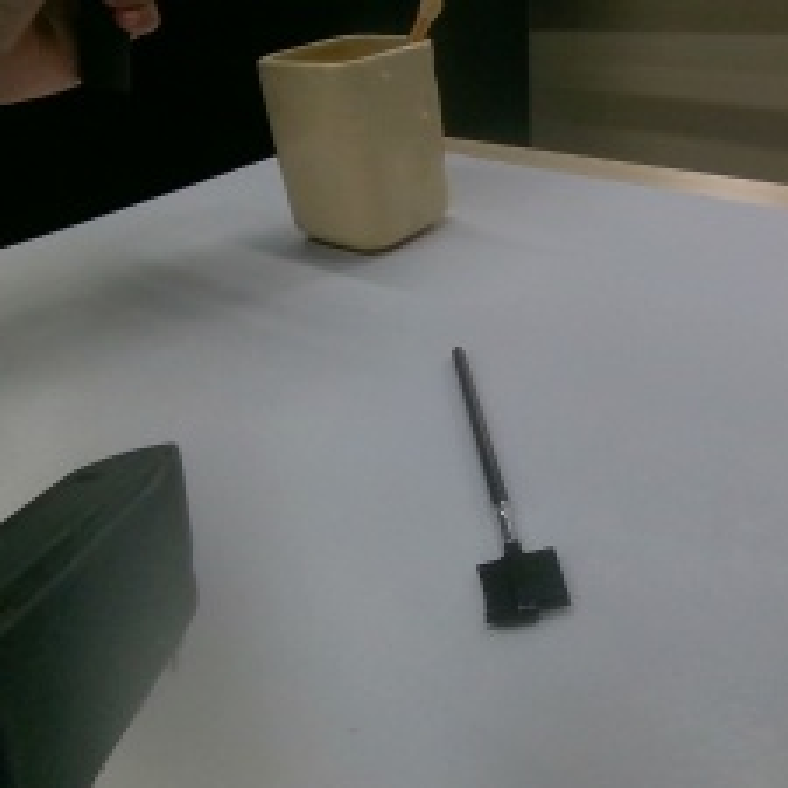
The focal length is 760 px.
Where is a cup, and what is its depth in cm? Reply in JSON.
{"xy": [348, 85], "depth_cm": 40.5}
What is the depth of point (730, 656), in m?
0.206
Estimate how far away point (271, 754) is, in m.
0.195
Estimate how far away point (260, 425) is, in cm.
32.2
